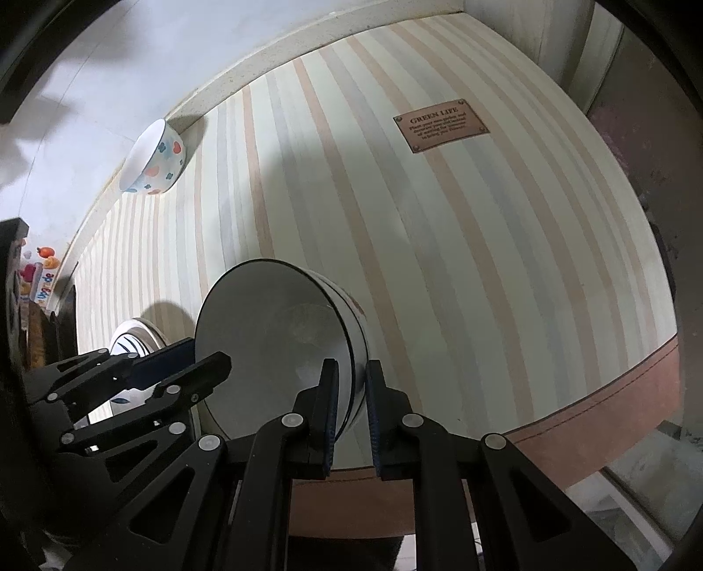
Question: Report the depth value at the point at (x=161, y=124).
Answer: ~258 millimetres

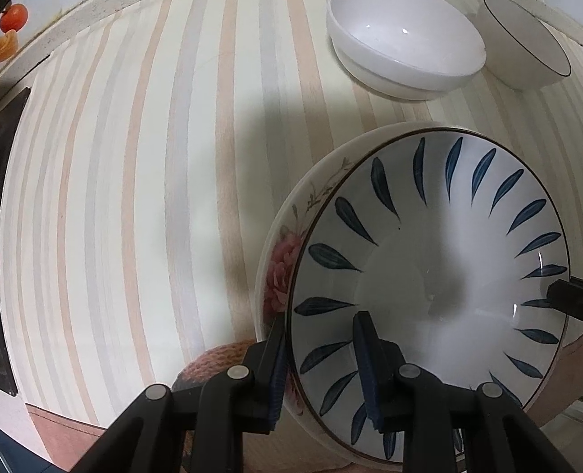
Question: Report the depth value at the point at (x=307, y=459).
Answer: ~142 millimetres

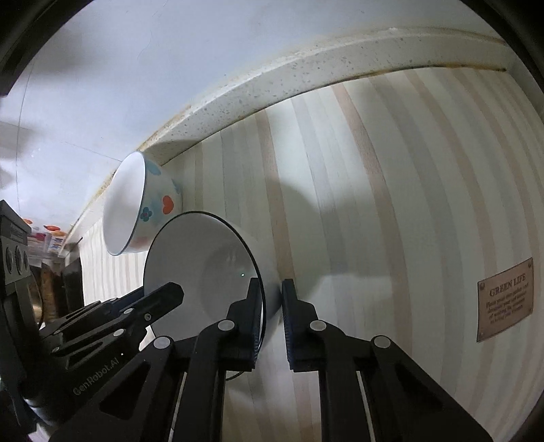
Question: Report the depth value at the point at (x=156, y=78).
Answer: ~137 millimetres

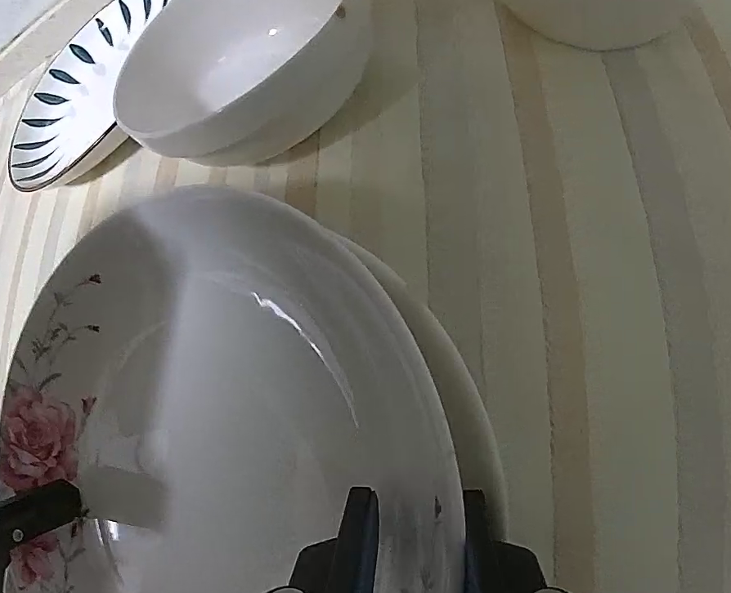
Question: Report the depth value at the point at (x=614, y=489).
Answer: ~138 millimetres

